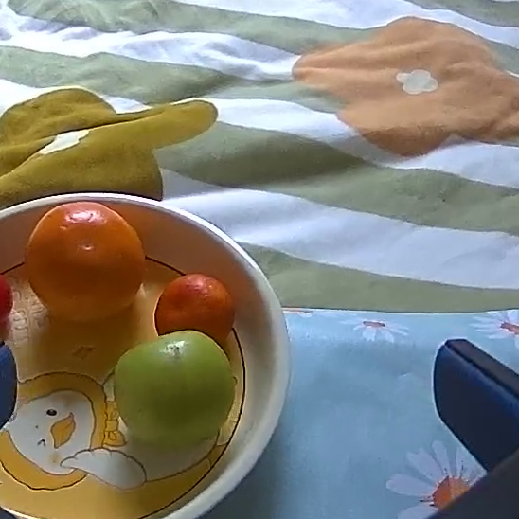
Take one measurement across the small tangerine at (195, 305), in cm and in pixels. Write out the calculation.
Actual size ≈ 3.7 cm
Edge pixels: (158, 300), (235, 311)
Size in the image = sqrt((235 - 158)^2 + (311 - 300)^2) = 78 px
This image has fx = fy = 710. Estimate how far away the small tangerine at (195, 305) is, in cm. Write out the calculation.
Depth = focal length * actual size / size in the image = 710 * 3.7 / 78 = 33.7 cm
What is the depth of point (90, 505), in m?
0.285
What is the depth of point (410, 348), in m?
0.352
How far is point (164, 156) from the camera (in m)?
0.693
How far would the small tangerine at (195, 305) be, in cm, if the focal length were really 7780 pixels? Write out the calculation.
Depth = focal length * actual size / size in the image = 7780 * 3.7 / 78 = 369.1 cm
